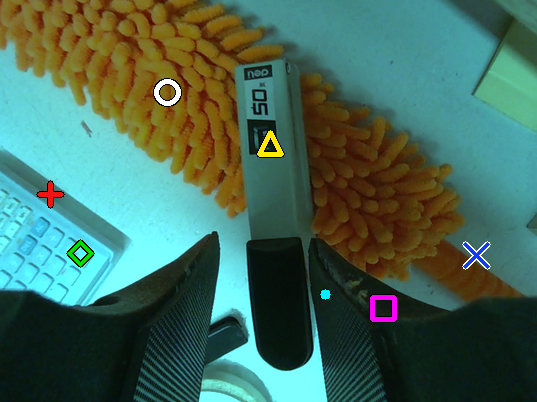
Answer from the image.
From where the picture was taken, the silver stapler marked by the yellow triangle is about 14.8 cm away.
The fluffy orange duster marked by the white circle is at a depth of 18.2 cm.
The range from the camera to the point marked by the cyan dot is 10.3 cm.
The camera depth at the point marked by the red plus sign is 21.0 cm.
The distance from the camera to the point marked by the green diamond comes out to 19.6 cm.
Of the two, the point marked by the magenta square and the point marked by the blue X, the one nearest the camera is the point marked by the magenta square.
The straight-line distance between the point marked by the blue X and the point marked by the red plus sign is 27.9 cm.
